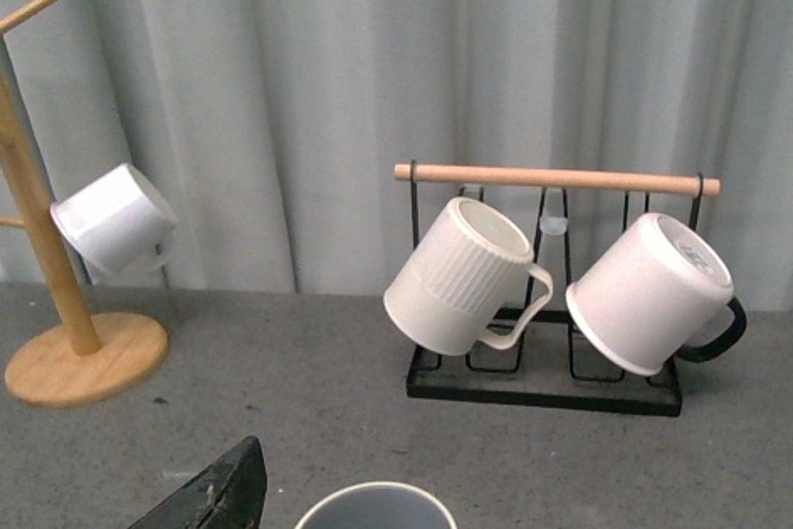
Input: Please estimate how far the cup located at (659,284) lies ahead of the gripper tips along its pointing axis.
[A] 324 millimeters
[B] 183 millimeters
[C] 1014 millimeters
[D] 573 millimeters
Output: [A] 324 millimeters
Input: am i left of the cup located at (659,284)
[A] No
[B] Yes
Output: [B] Yes
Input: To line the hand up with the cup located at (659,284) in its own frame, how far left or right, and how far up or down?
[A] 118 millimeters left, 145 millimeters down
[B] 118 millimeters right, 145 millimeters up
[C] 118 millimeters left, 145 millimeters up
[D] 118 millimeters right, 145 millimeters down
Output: [D] 118 millimeters right, 145 millimeters down
